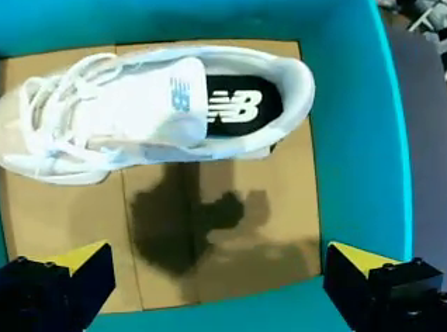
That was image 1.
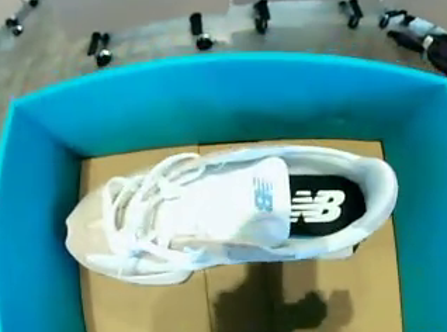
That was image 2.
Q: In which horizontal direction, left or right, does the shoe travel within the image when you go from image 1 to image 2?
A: right
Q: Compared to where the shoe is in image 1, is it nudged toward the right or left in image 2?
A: right
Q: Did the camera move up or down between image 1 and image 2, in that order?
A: up
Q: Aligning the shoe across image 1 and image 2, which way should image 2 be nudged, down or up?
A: up
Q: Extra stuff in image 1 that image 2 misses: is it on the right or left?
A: right
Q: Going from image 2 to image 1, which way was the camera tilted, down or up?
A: down
